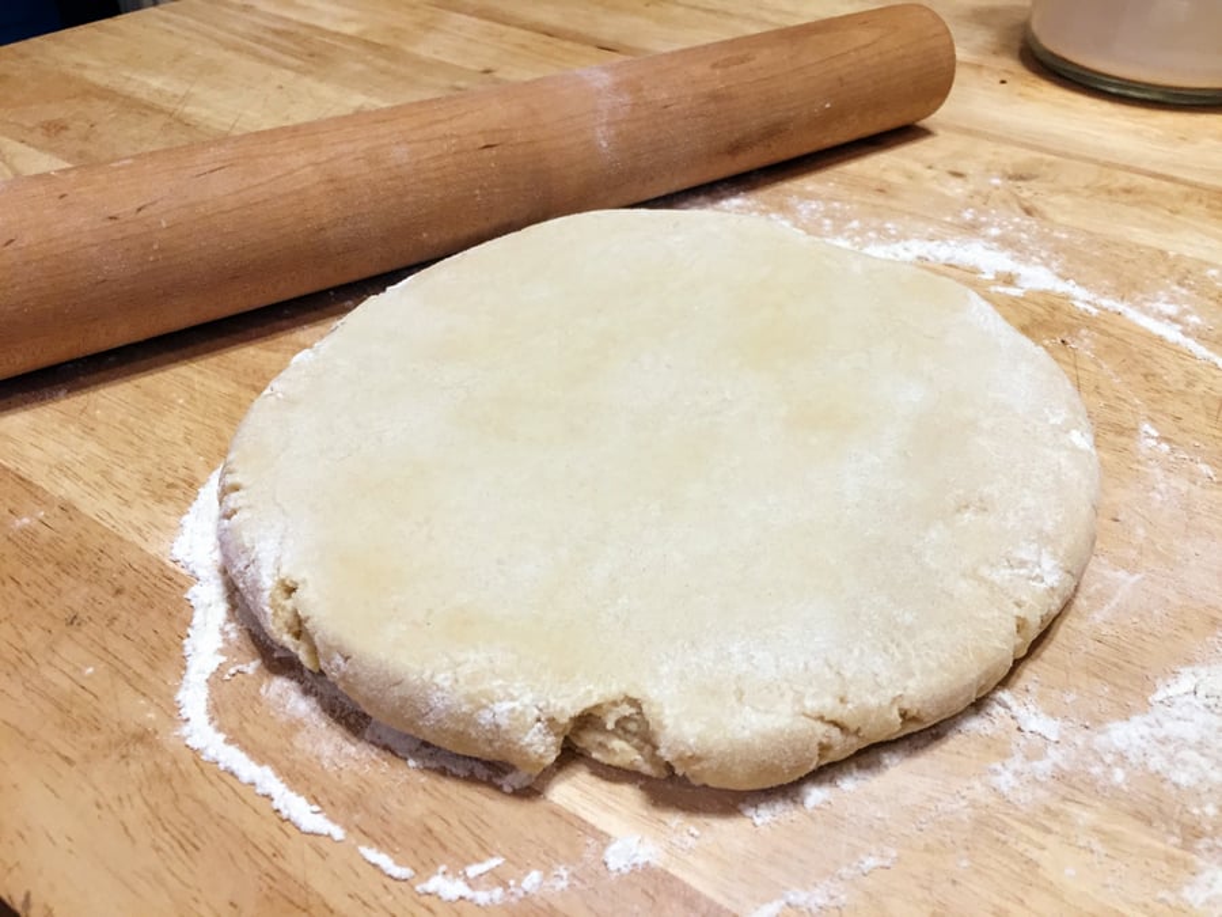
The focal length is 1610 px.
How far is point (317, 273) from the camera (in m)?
0.50
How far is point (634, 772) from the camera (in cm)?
37.4
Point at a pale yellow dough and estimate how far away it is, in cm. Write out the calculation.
Position in the image: (661, 496)
Endpoints: (227, 510), (1096, 489)
Size in pixels = sqrt((1096 - 227)**2 + (510 - 489)**2) = 869 px
Physical size ~ 21.5 cm
Depth = focal length * physical size / size in pixels = 1610 * 21.5 / 869 = 39.8 cm
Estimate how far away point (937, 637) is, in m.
0.37
